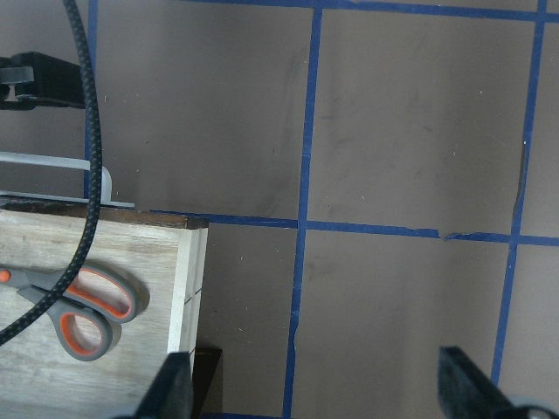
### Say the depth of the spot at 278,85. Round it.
approximately 44cm

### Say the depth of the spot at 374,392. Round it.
approximately 48cm

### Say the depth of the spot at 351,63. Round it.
approximately 44cm

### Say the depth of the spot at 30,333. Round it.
approximately 35cm

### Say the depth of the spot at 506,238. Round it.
approximately 45cm

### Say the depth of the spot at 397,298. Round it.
approximately 47cm

